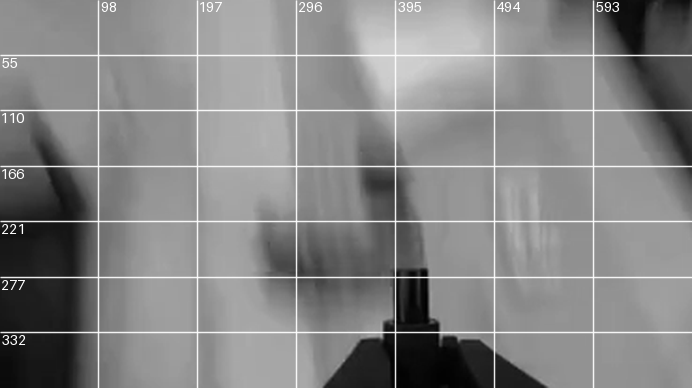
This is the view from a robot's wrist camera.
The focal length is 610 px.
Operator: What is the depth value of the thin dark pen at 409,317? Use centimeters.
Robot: 10.0
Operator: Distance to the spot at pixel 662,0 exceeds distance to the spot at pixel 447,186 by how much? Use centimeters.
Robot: 8.4
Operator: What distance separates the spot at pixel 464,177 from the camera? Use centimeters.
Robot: 30.1
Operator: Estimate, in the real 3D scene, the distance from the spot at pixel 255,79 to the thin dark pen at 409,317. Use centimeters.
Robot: 27.2
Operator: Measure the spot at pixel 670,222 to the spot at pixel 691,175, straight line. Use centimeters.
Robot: 3.4
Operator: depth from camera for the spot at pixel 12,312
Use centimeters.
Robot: 26.5
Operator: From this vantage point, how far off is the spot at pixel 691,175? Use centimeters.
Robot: 29.6
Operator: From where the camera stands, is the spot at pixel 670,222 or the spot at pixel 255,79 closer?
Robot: spot at pixel 670,222
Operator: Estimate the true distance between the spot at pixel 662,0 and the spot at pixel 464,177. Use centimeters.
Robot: 19.5
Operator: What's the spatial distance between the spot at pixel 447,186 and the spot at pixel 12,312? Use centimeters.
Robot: 20.6
